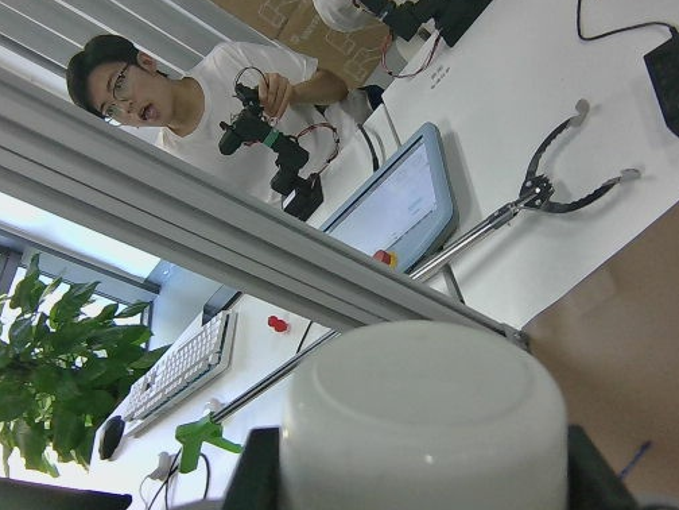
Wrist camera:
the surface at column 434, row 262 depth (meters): 0.798
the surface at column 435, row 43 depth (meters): 1.069
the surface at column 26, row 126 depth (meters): 0.358
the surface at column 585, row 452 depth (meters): 0.135
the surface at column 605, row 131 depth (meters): 0.693
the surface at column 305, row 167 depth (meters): 1.231
